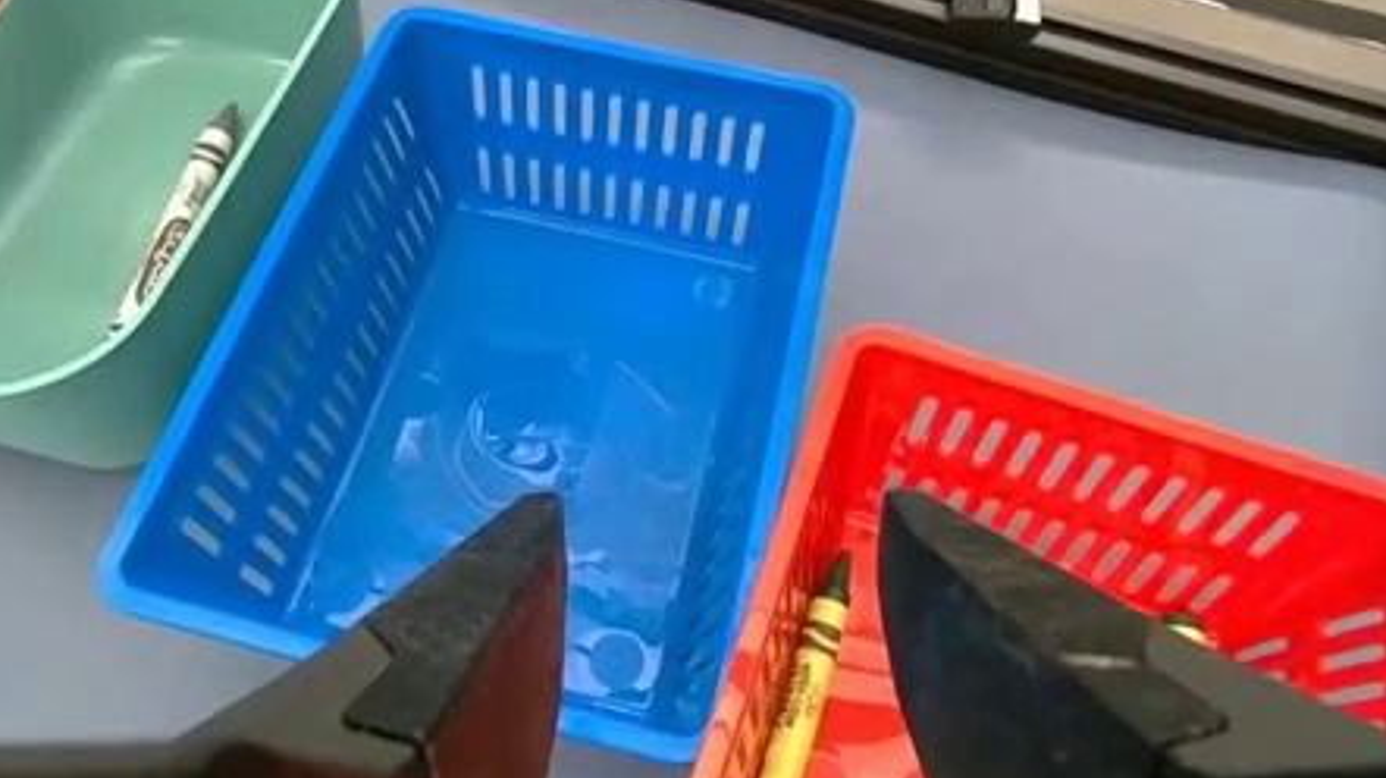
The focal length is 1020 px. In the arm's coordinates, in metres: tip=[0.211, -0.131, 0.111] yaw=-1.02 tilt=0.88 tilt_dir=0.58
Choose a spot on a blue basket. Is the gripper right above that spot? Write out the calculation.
Blue basket: at (500, 359)
Spot straight below the gripper: (714, 684)
Offset right in the image ≈ -0.050 m
Offset up in the image ≈ 0.093 m
Image right, in the arm's axes = (cos(yaw), sin(yaw)) = (cos(-1.02), sin(-1.02)) = (0.523, -0.852)
Image up, in the arm's axes = (-sin(yaw), cos(yaw)) = (0.852, 0.523)
Move = offset right × image right + offset up × image up = -0.050 × (0.523, -0.852) + 0.093 × (0.852, 0.523) = (0.053, 0.091) m
New position = tip + move = (0.211, -0.131) + (0.053, 0.091) = (0.264, -0.040) m
Length of the move = √(0.053² + 0.091²) = 0.105 m
Lined up (within 0.02 m)? 0.105 ≥ 0.02, so no
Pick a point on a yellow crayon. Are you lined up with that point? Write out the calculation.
Yellow crayon: at (794, 726)
Spot straight below the gripper: (714, 684)
Offset right in the image ≈ 0.019 m
Offset up in the image ≈ 0.002 m
Image right, in the arm's axes = (cos(yaw), sin(yaw)) = (cos(-1.02), sin(-1.02)) = (0.523, -0.852)
Image up, in the arm's axes = (-sin(yaw), cos(yaw)) = (0.852, 0.523)
Move = offset right × image right + offset up × image up = 0.019 × (0.523, -0.852) + 0.002 × (0.852, 0.523) = (0.012, -0.015) m
New position = tip + move = (0.211, -0.131) + (0.012, -0.015) = (0.223, -0.146) m
Length of the move = √(0.012² + (-0.015)²) = 0.019 m
Lined up (within 0.02 m)? 0.019 < 0.02, so yes
